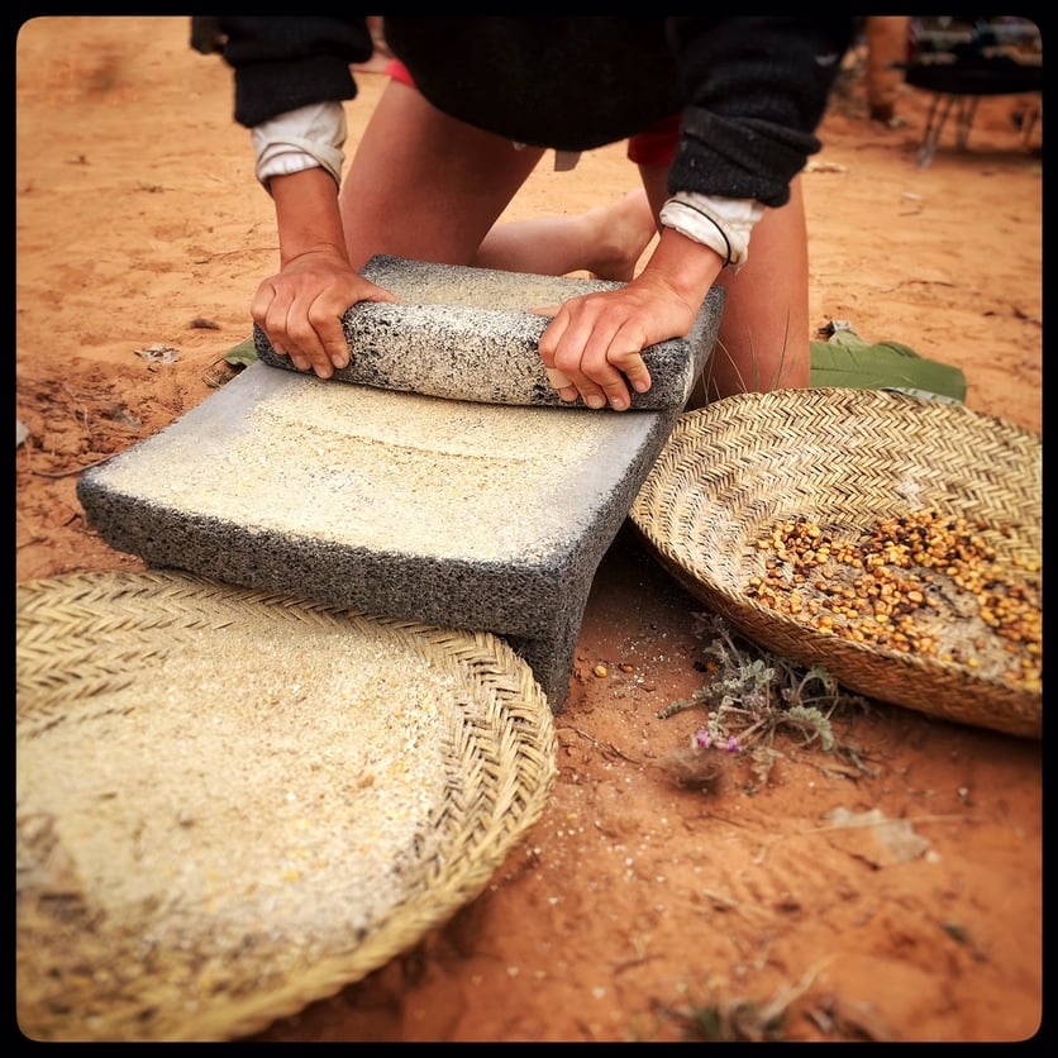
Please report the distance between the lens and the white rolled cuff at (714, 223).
45.7 in
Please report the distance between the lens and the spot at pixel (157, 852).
38.7 in
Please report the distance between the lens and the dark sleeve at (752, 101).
43.1 in
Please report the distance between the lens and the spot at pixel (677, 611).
53.1 in
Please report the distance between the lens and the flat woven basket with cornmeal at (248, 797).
40.7 in
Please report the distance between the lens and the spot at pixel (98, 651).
43.3 in
